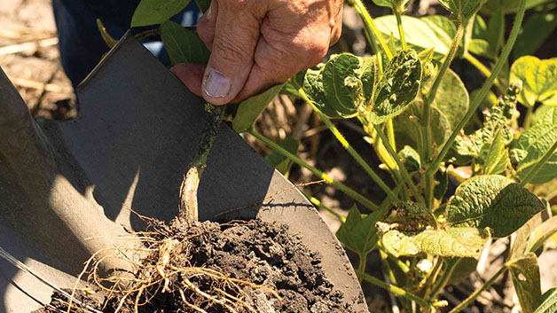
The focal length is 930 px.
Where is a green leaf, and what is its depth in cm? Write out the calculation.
Pixel: (435, 242)
Opposite edges: (381, 242), (486, 241)
Size in pixels = sqrt((486 - 381)**2 + (242 - 241)**2) = 105 px
Actual size ~ 7.0 cm
Depth = focal length * actual size / size in pixels = 930 * 7.0 / 105 = 62.0 cm
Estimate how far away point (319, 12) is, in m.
0.633
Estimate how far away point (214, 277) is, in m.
0.638
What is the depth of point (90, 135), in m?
0.723
